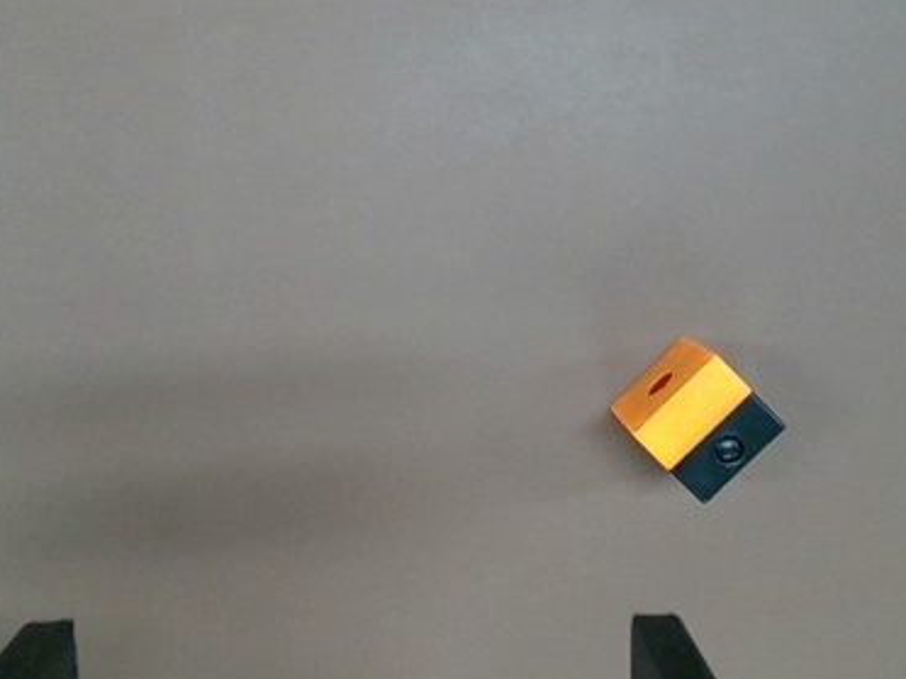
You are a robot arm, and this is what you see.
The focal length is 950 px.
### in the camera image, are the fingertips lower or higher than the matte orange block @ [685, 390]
Lower

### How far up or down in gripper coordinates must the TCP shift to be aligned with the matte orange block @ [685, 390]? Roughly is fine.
Down: 49 millimeters

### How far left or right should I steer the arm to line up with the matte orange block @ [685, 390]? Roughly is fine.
Right: 178 millimeters

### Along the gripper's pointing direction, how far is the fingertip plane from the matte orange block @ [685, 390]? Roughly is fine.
407 millimeters

